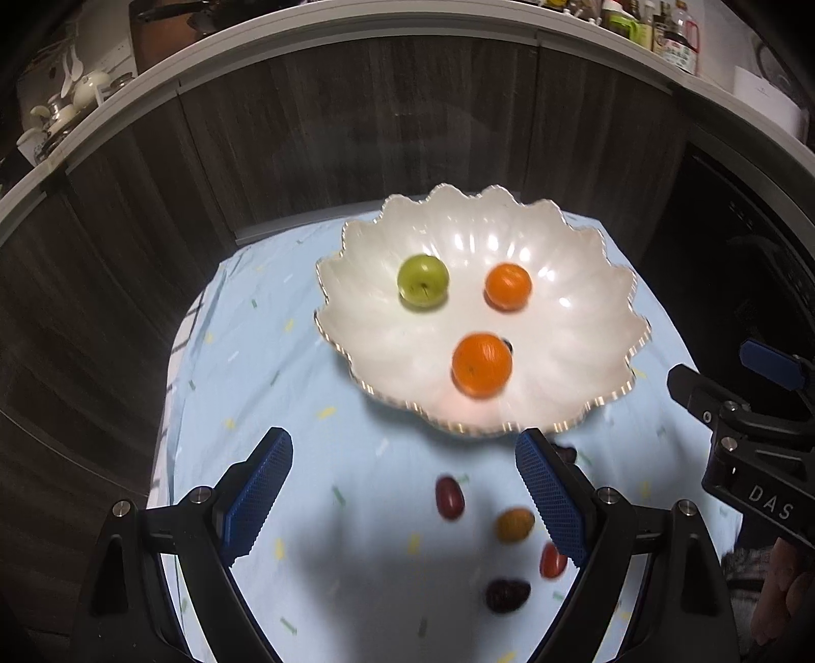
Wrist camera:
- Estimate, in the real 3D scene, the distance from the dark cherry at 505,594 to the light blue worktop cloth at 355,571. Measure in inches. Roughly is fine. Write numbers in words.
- Four inches
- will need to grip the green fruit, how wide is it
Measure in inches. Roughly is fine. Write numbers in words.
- Two inches
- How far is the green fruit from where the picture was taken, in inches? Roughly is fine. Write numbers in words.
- Eleven inches
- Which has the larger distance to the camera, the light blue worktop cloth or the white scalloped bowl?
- The white scalloped bowl
